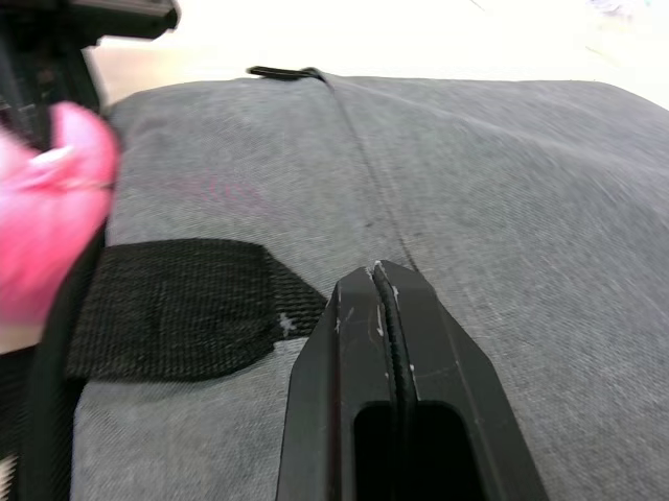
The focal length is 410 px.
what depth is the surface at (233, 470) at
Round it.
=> 7 centimeters
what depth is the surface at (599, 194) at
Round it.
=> 12 centimeters
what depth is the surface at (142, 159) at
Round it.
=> 13 centimeters
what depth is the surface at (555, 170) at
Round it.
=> 12 centimeters
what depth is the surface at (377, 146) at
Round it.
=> 13 centimeters
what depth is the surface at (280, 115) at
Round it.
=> 14 centimeters
